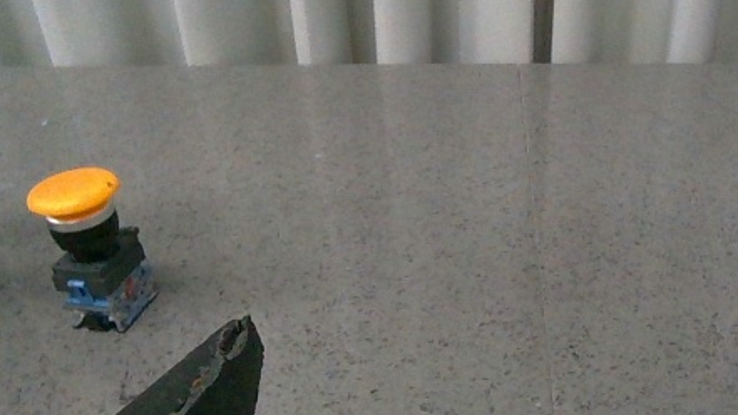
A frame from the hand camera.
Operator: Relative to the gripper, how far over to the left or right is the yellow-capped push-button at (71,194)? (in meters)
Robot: left 0.183 m
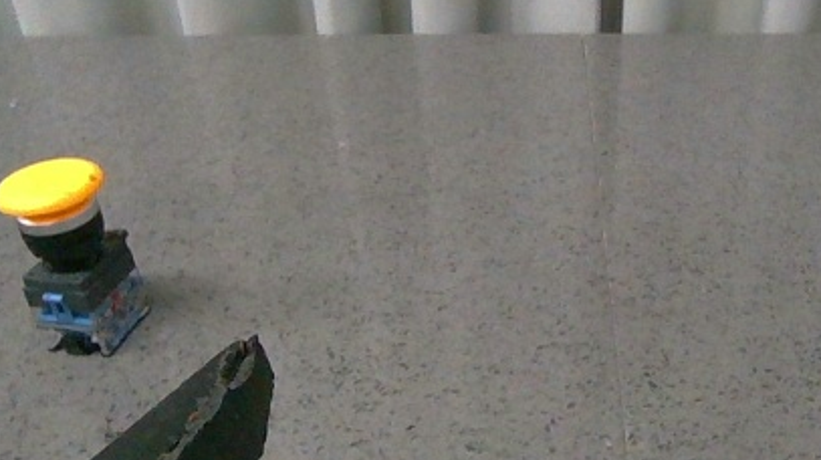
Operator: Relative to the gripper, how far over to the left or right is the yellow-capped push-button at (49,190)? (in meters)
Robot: left 0.180 m
